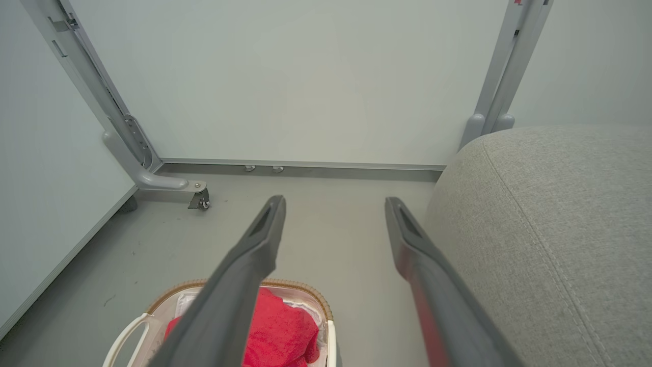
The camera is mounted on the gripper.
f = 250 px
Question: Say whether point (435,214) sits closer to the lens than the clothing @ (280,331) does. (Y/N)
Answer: N.

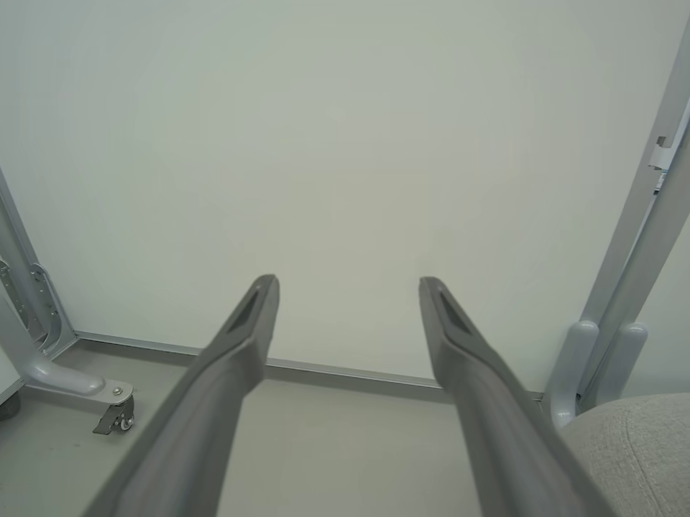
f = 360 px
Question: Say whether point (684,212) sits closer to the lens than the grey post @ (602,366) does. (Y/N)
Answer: Y.

